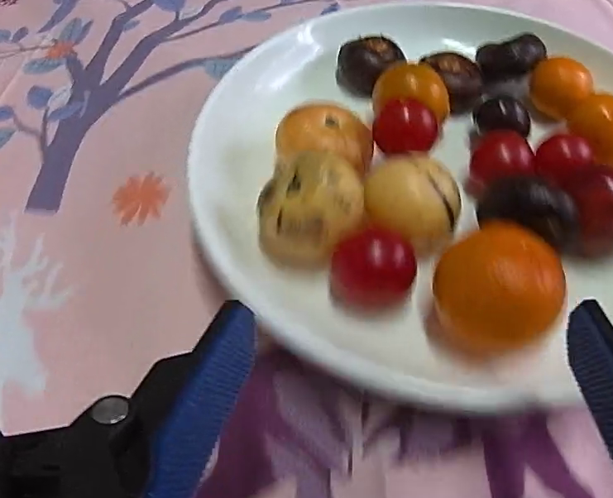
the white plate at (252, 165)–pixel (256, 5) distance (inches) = 8.1
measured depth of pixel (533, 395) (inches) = 5.4
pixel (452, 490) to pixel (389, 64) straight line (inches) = 8.3
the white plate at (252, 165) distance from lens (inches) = 9.3
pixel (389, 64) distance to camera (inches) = 10.2
